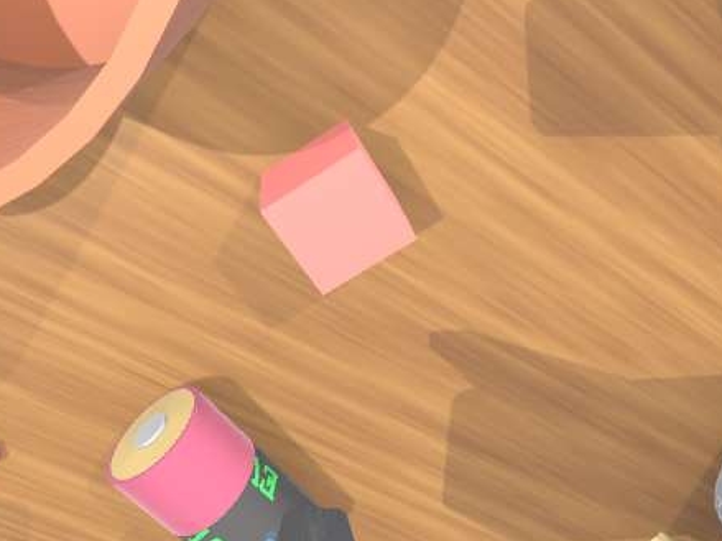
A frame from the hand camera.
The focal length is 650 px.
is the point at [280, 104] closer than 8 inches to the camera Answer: Yes.
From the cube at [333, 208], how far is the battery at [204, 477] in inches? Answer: 3.2 inches.
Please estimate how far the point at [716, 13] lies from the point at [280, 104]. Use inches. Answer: 4.2 inches.
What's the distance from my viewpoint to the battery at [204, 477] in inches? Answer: 6.6 inches.
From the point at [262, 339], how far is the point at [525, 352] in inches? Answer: 3.1 inches.
